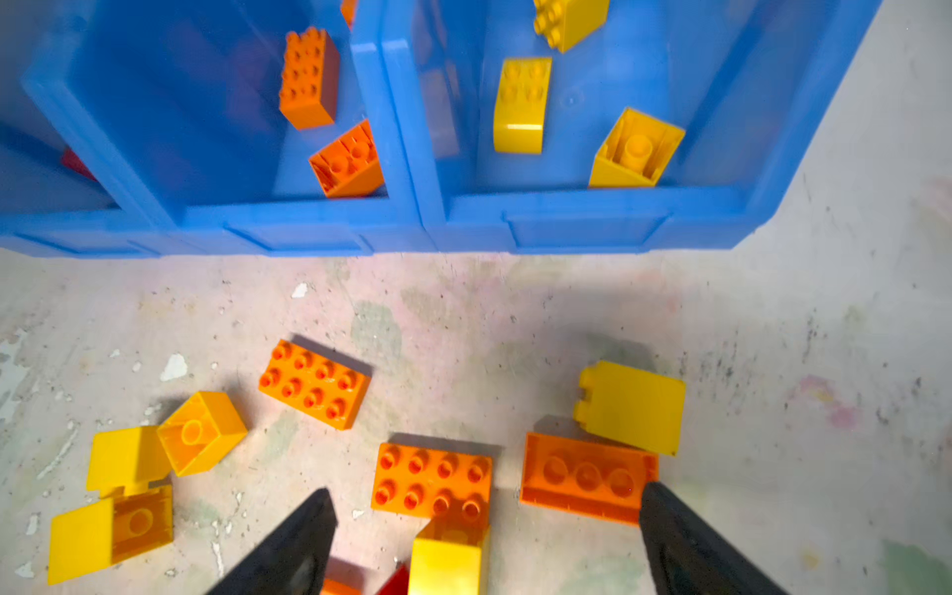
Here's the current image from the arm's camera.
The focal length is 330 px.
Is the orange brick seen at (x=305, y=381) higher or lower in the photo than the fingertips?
Higher.
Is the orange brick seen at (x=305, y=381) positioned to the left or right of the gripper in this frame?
Left.
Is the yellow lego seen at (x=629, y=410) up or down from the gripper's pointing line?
Down.
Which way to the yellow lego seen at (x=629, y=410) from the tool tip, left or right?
Right.
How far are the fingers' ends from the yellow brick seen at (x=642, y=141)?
Approx. 17.0cm.
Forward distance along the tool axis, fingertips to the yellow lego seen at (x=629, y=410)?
Approx. 5.8cm.
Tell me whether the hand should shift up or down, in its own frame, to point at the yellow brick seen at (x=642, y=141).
Up.
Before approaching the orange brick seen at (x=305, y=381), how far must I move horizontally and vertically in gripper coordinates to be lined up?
Left: 11.0cm / down: 4.4cm.
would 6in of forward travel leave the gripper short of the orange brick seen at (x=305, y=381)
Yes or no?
No.
